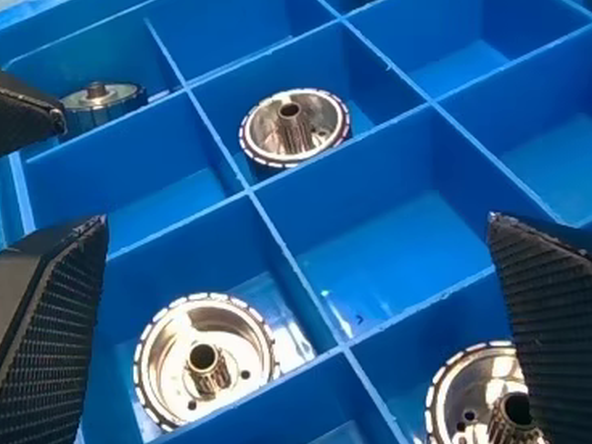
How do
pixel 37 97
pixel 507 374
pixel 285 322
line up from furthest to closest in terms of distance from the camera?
1. pixel 285 322
2. pixel 507 374
3. pixel 37 97

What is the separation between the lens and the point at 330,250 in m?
0.201

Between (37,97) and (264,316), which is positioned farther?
(264,316)

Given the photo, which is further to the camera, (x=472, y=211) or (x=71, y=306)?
(x=472, y=211)

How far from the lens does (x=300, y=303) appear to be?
0.171 meters

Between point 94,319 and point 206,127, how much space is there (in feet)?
0.364

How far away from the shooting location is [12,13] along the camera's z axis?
0.676 feet

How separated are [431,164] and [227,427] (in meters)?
0.102

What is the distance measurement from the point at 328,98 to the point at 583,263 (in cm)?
13.3

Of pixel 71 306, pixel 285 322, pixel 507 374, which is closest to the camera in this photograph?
pixel 71 306

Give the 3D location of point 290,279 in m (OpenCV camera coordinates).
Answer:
(-0.002, 0.014, 0.168)

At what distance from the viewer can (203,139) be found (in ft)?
0.676

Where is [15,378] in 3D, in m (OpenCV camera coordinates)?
(-0.029, 0.016, 0.064)

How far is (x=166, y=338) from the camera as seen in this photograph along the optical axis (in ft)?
0.538

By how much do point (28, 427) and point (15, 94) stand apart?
0.066 m

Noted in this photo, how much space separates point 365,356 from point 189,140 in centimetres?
10.0

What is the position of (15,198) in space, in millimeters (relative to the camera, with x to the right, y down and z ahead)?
(-80, -6, 174)

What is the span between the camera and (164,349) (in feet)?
0.536

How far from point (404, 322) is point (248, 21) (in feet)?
0.484

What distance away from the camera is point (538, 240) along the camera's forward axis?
0.302 ft

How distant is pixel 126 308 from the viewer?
0.178 meters

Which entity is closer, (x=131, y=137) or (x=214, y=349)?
(x=214, y=349)

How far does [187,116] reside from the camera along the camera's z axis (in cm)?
20.4
